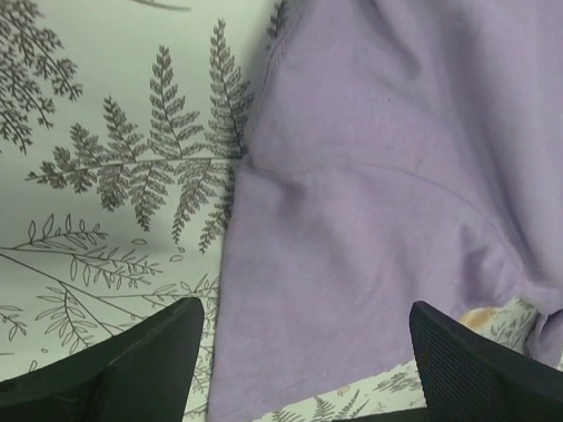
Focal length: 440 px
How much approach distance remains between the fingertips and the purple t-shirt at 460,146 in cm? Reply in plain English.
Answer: Around 9.0 centimetres to go.
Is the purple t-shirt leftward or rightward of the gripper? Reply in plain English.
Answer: Right!
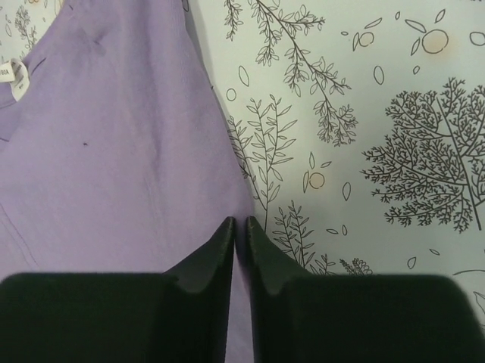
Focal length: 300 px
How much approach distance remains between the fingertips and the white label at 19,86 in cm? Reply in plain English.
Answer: Around 12.1 centimetres to go.
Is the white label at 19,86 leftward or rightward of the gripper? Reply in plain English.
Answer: Left!
